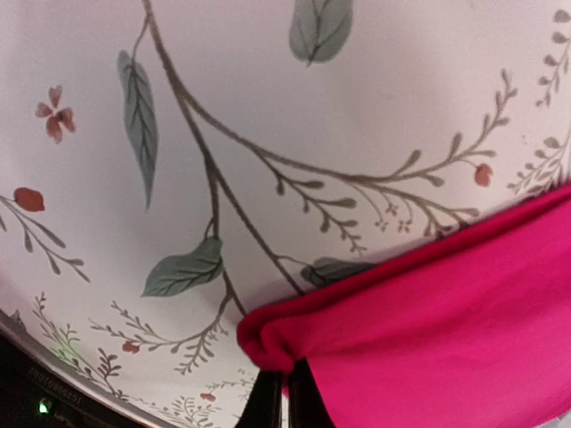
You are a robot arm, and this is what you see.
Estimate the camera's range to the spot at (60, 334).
Around 3.5 in.

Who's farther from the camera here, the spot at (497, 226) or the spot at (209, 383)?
The spot at (209, 383).

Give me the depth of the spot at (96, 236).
Around 2.6 in.

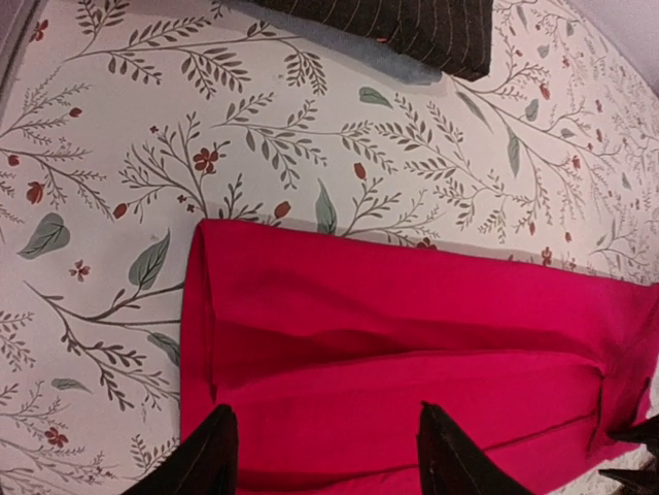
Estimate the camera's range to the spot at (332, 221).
Around 7.5 in.

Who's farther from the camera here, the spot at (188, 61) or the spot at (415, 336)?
The spot at (415, 336).

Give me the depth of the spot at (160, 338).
Around 6.4 in.

